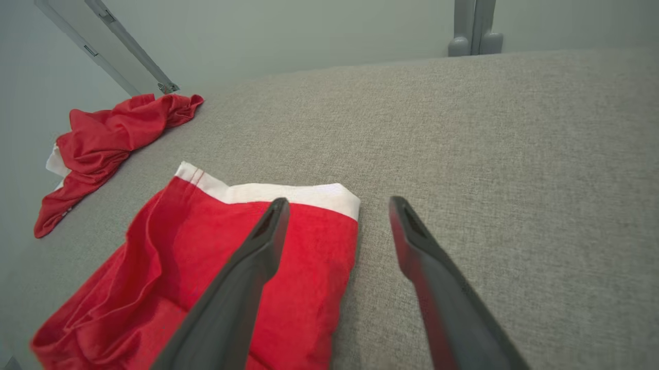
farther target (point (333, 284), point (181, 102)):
Point (181, 102).
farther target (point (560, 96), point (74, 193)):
Point (74, 193).
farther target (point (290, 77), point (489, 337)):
Point (290, 77).
